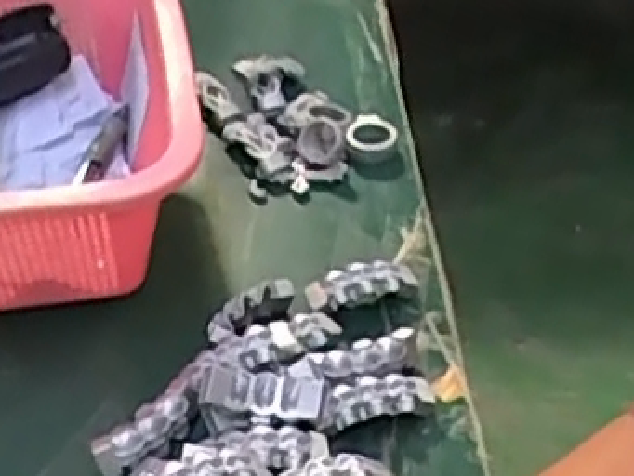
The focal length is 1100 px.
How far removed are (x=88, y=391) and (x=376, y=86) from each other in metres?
0.242

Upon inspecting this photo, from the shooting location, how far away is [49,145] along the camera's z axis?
525 mm

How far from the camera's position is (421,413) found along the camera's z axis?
42.2 cm

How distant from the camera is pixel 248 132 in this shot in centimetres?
55.6

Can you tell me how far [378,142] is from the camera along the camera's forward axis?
55.2 centimetres

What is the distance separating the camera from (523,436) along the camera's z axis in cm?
134.9

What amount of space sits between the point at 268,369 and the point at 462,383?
8.2 cm

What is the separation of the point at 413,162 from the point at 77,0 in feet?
0.613

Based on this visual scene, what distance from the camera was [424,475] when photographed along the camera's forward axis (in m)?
0.404

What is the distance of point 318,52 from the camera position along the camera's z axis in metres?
0.625

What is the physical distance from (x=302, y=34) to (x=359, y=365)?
0.876 ft

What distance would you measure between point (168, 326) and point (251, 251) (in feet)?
0.181

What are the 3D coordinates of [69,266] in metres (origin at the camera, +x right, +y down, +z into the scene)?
(-0.101, 0.012, 0.448)

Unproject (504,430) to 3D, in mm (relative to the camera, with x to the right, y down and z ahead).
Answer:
(230, 238, 1349)

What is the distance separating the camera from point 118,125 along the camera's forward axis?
0.532m

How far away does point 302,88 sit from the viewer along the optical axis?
0.592 metres

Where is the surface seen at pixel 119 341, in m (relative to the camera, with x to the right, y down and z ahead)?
(-0.084, 0.044, 0.463)

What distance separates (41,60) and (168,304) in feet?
0.488
